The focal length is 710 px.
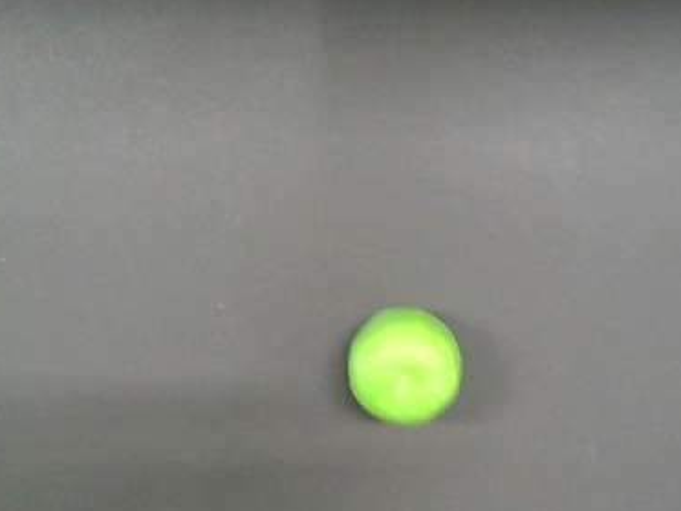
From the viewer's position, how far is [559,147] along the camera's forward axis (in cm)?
49.6

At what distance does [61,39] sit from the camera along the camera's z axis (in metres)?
0.527

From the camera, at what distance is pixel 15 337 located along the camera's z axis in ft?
1.789

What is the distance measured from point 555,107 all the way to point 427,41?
0.328 ft

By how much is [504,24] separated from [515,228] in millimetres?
139

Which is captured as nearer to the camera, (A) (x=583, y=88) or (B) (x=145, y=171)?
(A) (x=583, y=88)

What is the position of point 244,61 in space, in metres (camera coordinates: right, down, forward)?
(-0.066, -0.134, 0.514)

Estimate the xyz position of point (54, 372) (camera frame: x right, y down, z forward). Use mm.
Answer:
(-216, 89, 544)

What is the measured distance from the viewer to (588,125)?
0.493 meters

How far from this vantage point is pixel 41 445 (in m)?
0.549

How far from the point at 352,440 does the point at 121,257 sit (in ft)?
0.713

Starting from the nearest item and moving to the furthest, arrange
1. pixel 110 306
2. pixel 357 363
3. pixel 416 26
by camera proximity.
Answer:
pixel 357 363 < pixel 416 26 < pixel 110 306

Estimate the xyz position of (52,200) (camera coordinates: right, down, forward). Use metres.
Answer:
(-0.209, -0.039, 0.535)

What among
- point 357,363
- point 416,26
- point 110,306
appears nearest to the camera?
point 357,363

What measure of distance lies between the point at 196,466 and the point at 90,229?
193 millimetres

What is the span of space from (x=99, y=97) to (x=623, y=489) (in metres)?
0.479

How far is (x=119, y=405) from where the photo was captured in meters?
0.541

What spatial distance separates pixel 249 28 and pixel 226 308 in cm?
19.8

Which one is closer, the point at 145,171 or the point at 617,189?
the point at 617,189

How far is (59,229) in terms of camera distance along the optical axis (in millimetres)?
536

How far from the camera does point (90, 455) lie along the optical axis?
1.790 ft

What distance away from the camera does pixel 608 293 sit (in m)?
0.498

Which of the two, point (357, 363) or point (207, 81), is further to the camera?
point (207, 81)
